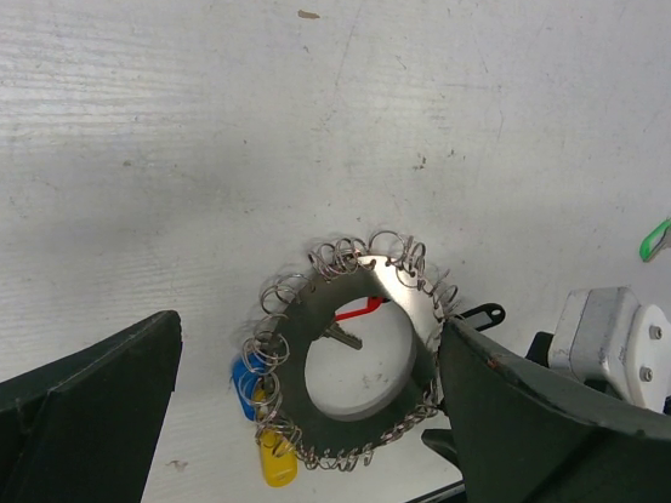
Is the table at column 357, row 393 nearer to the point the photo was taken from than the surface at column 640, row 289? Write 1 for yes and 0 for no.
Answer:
1
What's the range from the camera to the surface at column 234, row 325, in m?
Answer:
Approx. 0.275 m
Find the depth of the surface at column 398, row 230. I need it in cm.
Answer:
Approx. 31.6 cm
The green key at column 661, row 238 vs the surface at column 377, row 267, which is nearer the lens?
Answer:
The surface at column 377, row 267
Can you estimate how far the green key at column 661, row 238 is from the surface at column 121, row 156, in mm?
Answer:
Approx. 482 mm
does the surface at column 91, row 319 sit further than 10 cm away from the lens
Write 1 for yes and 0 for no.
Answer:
1
